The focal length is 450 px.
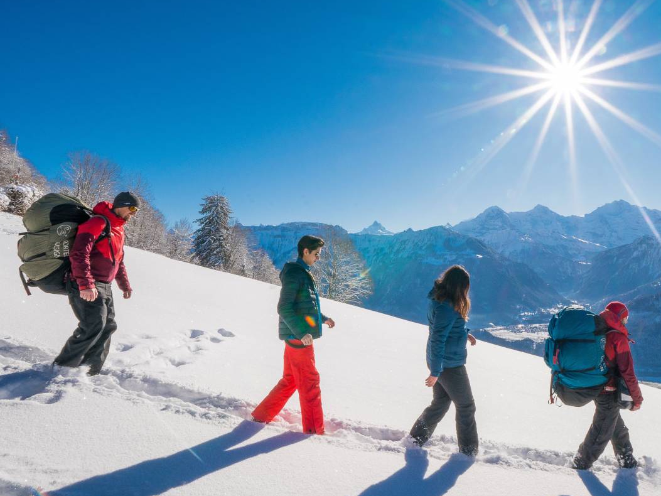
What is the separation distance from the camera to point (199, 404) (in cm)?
576

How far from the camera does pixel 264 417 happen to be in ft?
17.2

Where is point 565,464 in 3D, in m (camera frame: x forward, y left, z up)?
(4.68, -2.55, -2.30)

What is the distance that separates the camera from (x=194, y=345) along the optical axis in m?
8.24

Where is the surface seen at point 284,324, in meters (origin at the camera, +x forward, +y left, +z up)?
(5.07, 0.36, -0.75)

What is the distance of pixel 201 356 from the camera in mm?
7667

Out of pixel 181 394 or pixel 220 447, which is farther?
pixel 181 394

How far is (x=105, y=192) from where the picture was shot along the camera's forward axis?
48.2 metres

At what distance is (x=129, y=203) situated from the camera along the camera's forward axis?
6011 mm

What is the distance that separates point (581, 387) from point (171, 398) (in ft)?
14.4

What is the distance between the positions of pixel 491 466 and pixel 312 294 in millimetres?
2453

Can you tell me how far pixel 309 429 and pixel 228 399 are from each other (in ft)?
4.01

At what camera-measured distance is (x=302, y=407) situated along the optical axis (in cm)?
509

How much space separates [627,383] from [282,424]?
3626 millimetres

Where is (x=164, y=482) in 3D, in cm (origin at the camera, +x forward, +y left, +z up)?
(379, 105, -160)

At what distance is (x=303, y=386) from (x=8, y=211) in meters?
26.9

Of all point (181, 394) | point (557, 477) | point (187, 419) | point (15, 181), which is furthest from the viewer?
point (15, 181)

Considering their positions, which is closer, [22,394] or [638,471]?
[638,471]

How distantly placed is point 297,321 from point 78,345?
2500mm

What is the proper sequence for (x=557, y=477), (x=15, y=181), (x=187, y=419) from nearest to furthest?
(x=557, y=477) < (x=187, y=419) < (x=15, y=181)

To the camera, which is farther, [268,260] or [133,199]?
[268,260]

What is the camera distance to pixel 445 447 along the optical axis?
15.9 ft

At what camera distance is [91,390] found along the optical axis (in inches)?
214
